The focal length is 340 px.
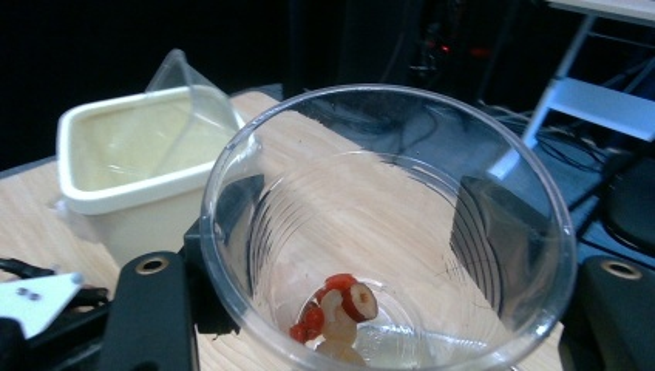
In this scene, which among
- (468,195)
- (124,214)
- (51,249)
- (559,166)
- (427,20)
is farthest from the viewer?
(427,20)

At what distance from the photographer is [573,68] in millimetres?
1544

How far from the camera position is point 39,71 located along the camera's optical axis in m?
1.060

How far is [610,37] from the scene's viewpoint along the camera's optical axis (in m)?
1.389

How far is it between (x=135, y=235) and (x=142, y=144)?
140 millimetres

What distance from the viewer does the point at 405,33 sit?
1397 mm

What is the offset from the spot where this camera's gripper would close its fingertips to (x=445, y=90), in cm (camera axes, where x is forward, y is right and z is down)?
(184.7, 68.6, -56.0)

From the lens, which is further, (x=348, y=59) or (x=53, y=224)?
(x=348, y=59)

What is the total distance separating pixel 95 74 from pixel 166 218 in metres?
1.179

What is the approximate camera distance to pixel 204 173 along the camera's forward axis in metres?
0.279

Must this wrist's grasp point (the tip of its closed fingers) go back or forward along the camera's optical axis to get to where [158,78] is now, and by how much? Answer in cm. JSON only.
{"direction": "forward", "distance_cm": 23.5}

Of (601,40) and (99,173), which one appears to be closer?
(99,173)

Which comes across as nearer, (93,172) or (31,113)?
(93,172)

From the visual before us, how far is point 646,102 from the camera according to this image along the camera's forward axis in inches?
51.70

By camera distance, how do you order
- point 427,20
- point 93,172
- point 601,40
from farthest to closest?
point 427,20
point 601,40
point 93,172

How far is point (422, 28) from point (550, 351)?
1.788 metres

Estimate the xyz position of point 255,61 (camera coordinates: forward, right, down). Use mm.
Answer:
(1569, -333, -581)

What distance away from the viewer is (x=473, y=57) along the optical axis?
5.966 ft

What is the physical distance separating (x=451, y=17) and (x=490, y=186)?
2.035 metres

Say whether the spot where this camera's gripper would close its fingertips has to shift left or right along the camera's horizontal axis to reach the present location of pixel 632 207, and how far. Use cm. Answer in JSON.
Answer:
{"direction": "right", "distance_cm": 68.1}

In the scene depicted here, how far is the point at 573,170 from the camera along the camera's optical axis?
5.254 ft

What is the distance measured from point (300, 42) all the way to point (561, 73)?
1.135 meters

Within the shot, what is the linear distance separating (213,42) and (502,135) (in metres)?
1.504

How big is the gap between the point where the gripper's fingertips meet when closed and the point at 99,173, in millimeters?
350

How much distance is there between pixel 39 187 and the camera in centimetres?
45.5

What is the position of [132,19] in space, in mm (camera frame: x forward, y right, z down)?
(1140, -667, -567)

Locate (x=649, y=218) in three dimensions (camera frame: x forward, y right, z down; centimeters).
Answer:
(73.2, 70.7, 7.4)
